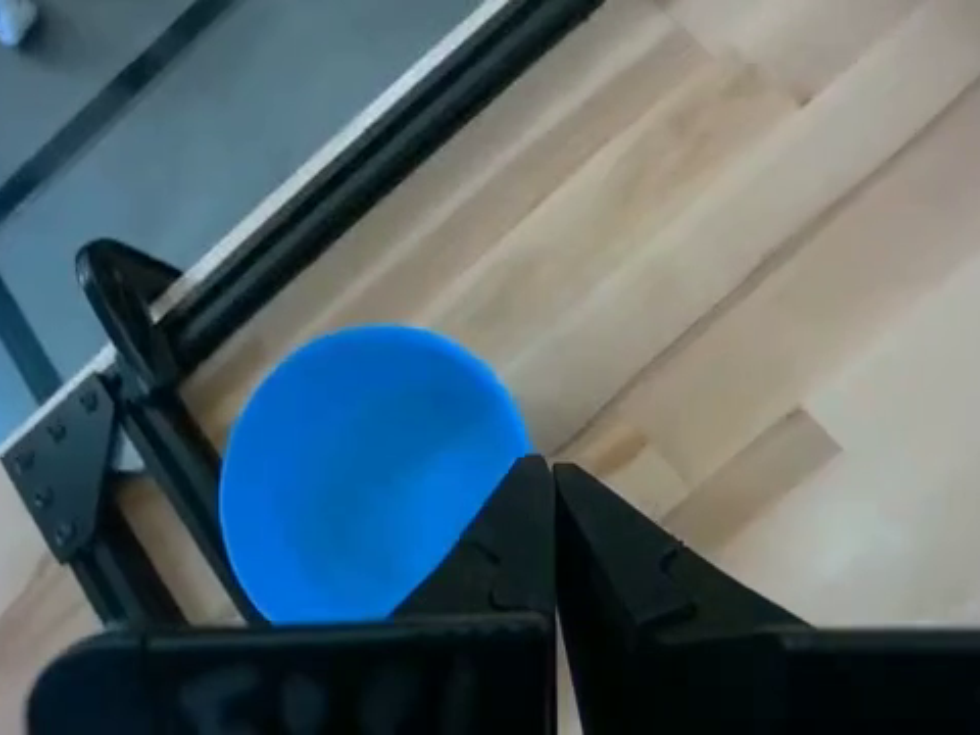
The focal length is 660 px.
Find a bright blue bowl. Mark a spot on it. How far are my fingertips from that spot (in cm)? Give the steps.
Where the fingertips would meet: pixel (559, 489), depth: about 11.0 cm
Bright blue bowl: pixel (380, 435), depth: about 27.9 cm
Ahead = object depth - fingertip depth = 27.9 - 11.0 = 16.9 cm
Right of the fingertips: about -5.9 cm
Down from the fingertips: about 0.7 cm
Straight-line distance = sqrt(ahead^2 + right^2 + down^2) = sqrt(16.9^2 + (-5.9)^2 + 0.7^2) = 17.9 cm
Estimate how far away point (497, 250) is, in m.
0.288
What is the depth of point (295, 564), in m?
0.256
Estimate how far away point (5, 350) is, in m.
1.401
